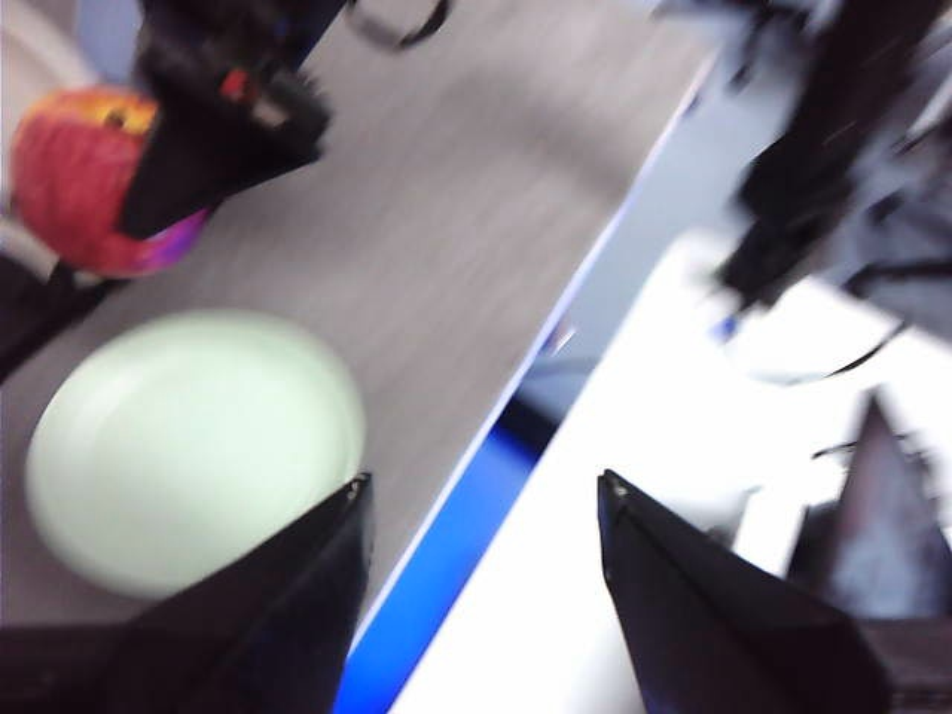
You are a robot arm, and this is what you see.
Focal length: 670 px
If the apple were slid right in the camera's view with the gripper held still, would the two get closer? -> yes
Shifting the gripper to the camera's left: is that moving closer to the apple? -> yes
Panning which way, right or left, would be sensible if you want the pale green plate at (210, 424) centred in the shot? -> left
